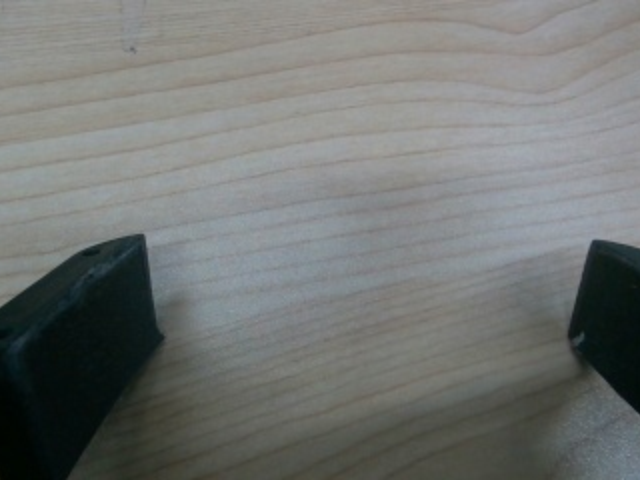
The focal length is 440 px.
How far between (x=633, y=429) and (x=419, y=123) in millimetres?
87

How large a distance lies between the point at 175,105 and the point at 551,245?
4.21 inches

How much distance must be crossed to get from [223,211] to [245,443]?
2.12 inches

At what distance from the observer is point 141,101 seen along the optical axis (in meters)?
0.124

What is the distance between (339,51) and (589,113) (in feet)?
0.245

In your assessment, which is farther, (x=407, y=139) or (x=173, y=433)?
(x=407, y=139)

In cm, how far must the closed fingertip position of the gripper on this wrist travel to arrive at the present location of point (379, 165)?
2.8

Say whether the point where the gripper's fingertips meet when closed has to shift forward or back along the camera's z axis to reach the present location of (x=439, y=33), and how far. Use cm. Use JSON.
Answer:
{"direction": "forward", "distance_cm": 2.2}

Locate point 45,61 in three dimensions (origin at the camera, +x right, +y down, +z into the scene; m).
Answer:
(-0.083, -0.054, 0.131)

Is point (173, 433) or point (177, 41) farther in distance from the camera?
point (177, 41)

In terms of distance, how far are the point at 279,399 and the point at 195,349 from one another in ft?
0.071

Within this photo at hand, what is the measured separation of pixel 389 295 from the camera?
0.100 metres

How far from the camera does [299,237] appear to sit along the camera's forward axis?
0.106 m

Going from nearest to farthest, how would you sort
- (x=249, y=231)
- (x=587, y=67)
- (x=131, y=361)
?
(x=131, y=361) → (x=249, y=231) → (x=587, y=67)

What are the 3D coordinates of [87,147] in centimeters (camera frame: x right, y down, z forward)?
(-6.3, -2.5, 11.7)

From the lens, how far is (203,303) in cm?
10.0

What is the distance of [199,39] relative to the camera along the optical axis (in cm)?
13.4

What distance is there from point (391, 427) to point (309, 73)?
0.322 feet

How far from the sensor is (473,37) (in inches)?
5.30

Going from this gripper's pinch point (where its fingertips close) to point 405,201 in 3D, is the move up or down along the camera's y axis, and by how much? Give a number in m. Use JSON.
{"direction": "up", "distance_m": 0.017}

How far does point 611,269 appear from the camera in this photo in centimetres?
7.5

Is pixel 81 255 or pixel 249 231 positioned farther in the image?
pixel 249 231

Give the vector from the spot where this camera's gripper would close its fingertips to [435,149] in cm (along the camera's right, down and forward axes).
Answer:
(2.1, -3.2, 0.4)

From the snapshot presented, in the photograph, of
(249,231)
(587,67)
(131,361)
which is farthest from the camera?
(587,67)

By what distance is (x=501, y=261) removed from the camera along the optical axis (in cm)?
10.4

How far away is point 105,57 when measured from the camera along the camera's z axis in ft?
0.431

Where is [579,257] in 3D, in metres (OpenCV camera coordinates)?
(0.063, 0.004, 0.104)
